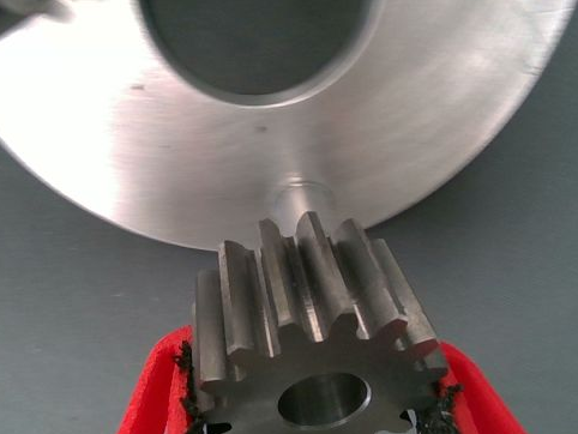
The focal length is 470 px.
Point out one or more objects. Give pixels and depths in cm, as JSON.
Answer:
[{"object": "carrier pin", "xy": [302, 197], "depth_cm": 11.5}]

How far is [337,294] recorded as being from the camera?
0.069 meters

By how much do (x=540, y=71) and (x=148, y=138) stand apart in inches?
3.63

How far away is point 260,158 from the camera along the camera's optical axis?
114mm

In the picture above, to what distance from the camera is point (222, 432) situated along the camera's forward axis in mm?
78

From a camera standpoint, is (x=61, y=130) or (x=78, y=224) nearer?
(x=61, y=130)

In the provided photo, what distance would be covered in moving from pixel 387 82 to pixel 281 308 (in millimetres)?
64

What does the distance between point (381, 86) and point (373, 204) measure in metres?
0.031

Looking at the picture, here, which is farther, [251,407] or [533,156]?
[533,156]

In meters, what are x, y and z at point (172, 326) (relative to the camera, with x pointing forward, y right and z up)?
(0.153, -0.039, -0.037)

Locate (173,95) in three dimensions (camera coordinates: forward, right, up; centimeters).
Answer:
(10.3, -2.6, 2.7)

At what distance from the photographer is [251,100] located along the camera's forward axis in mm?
110

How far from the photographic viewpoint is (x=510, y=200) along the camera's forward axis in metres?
0.142

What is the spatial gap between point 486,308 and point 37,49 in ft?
0.516

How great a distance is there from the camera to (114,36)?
0.095 meters

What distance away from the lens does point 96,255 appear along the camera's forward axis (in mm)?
133

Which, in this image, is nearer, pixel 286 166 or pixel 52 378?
pixel 286 166

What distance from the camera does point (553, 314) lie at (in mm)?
174
